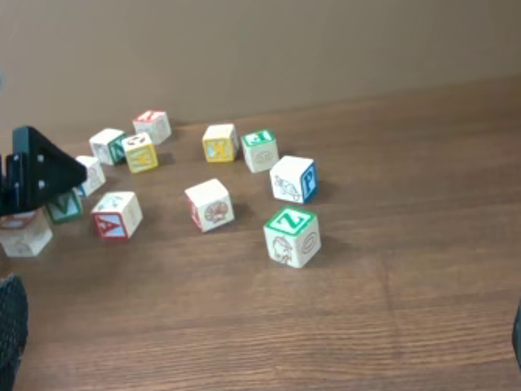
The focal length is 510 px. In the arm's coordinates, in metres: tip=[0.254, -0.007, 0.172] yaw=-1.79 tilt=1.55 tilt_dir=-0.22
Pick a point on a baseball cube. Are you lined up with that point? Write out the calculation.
Baseball cube: pixel (292, 231)
Spot straight below the gripper: below the picture
Gap right in the picture ≈ -0.010 m
Gap up in the picture ≈ 0.227 m
Picture right, in the arm's axes = (cos(yaw), sin(yaw)) = (cos(-1.79), sin(-1.79)) = (-0.217, -0.976)
Picture up, in the arm's axes = (-sin(yaw), cos(yaw)) = (0.976, -0.217)
Move = gap right * picture right + gap up * picture up = -0.010 * (-0.217, -0.976) + 0.227 * (0.976, -0.217) = (0.224, -0.039) m
Target = tip + move = (0.254, -0.007) + (0.224, -0.039) = (0.478, -0.046) m
Length of the move = sqrt(0.224^2 + (-0.039)^2) = 0.227 m
Lined up (within 0.02 m)? 0.227 >= 0.02, so no
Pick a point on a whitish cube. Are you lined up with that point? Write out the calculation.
Whitish cube: pixel (295, 170)
Spot straight below the gripper: below the picture
Gap right in the picture ≈ -0.004 m
Gap up in the picture ≈ 0.311 m
Picture right, in the arm's axes = (cos(yaw), sin(yaw)) = (cos(-1.79), sin(-1.79)) = (-0.217, -0.976)
Picture up, in the arm's axes = (-sin(yaw), cos(yaw)) = (0.976, -0.217)
Move = gap right * picture right + gap up * picture up = -0.004 * (-0.217, -0.976) + 0.311 * (0.976, -0.217) = (0.304, -0.064) m
Target = tip + move = (0.254, -0.007) + (0.304, -0.064) = (0.558, -0.071) m
Length of the move = sqrt(0.304^2 + (-0.064)^2) = 0.311 m
Lined up (within 0.02 m)? 0.311 >= 0.02, so no
